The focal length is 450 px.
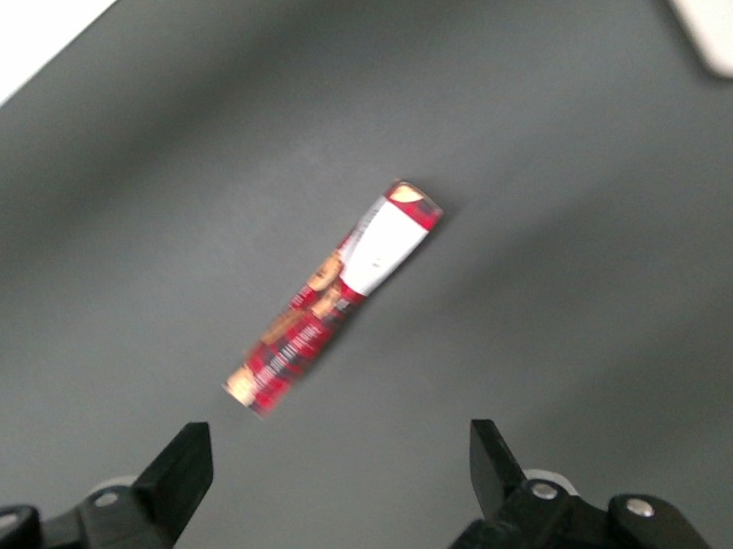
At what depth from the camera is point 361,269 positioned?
0.386 metres

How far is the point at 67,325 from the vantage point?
460 millimetres

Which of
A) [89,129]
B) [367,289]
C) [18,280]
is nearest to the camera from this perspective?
[367,289]

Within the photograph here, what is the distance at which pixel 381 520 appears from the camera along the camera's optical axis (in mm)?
486

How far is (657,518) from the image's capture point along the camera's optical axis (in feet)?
0.297

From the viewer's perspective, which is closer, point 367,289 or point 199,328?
point 367,289

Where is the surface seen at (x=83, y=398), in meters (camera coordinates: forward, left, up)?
(0.474, 0.308, -0.127)

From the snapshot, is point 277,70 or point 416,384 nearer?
point 277,70

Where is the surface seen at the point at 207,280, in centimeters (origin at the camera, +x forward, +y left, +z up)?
(44.6, 16.3, 0.0)

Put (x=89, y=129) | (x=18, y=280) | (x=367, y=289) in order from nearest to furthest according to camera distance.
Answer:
(x=367, y=289) < (x=89, y=129) < (x=18, y=280)

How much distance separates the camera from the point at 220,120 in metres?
0.420

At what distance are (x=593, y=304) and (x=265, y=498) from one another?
402 millimetres

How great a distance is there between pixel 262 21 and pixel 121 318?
32.3 centimetres

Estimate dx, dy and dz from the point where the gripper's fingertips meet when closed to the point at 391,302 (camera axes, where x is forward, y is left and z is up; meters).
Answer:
(0.280, -0.033, 0.030)

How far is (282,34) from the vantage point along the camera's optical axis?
0.406 m

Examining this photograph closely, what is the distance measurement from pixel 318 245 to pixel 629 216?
0.298 meters

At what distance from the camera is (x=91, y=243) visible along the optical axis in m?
0.444

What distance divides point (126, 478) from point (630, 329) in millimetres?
554

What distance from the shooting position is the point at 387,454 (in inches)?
18.56

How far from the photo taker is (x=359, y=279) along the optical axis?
38.8 centimetres

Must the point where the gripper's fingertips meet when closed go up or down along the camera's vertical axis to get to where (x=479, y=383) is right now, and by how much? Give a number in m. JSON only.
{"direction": "down", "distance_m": 0.053}

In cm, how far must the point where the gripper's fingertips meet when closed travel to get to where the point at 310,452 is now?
34.2

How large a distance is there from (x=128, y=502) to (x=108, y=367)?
428 mm

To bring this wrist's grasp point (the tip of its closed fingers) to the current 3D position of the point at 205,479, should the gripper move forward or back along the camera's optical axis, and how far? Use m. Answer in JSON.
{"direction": "back", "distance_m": 0.022}

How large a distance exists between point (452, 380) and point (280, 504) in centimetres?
23.6

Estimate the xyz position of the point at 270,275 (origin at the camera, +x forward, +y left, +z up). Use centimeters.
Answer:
(44.3, 9.8, 0.5)
